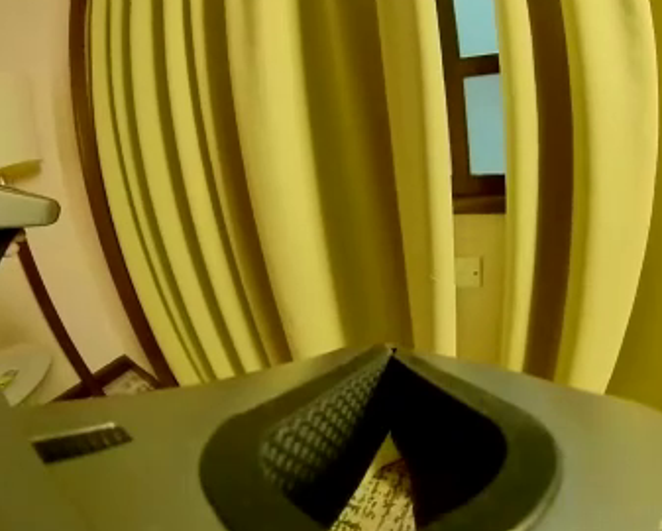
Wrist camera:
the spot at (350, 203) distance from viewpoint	608 mm.
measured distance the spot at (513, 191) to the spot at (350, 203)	323 mm.
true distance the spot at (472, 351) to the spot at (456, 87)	667 mm.
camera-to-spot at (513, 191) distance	404 mm.
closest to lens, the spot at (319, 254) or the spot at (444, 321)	The spot at (444, 321).
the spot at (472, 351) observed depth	752 mm.
